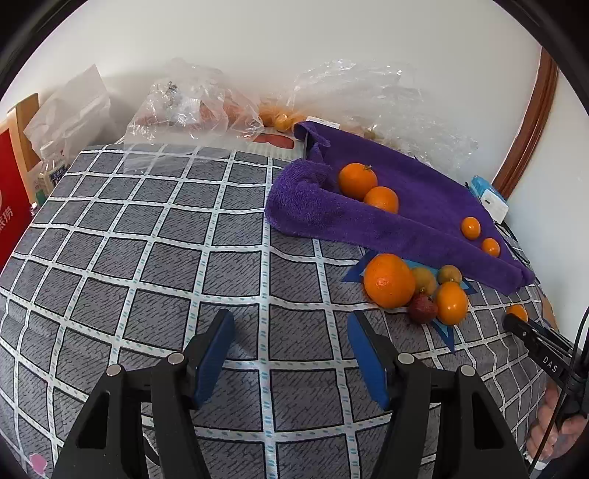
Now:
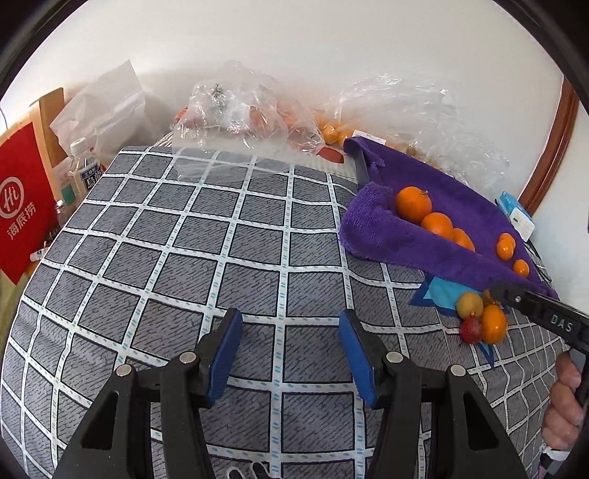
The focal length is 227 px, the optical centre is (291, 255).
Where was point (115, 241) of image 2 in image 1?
[68, 231]
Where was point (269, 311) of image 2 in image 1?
[187, 286]
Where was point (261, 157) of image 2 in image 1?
[204, 146]
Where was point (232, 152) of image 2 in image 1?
[178, 144]
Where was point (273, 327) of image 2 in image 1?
[188, 301]
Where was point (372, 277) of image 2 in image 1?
[301, 253]
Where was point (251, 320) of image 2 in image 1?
[170, 292]
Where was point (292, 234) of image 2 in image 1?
[219, 215]
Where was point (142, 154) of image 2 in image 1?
[99, 152]
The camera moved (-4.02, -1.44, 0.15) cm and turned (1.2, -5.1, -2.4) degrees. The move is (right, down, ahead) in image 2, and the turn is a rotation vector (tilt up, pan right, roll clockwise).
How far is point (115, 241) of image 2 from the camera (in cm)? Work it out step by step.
In image 1: (68, 231)
Lens distortion: too large to triangulate
Estimated depth ≈ 13.2 cm
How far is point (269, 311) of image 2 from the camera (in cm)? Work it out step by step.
In image 1: (187, 286)
Lens distortion: too large to triangulate
Estimated depth ≈ 13.0 cm
